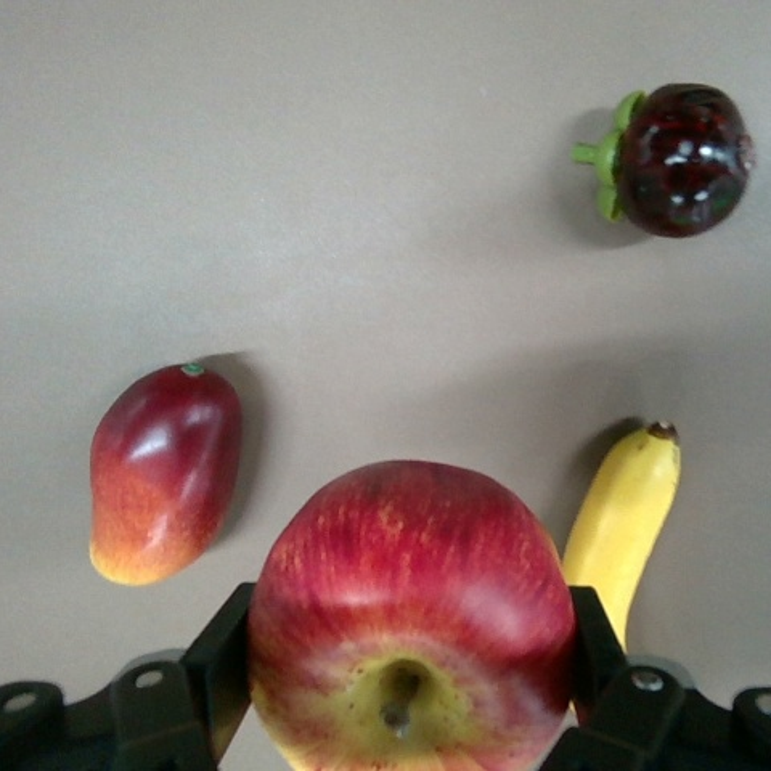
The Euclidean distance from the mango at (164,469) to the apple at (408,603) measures 0.207 metres.
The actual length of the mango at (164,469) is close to 0.106 metres.
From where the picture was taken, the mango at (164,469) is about 0.280 metres away.
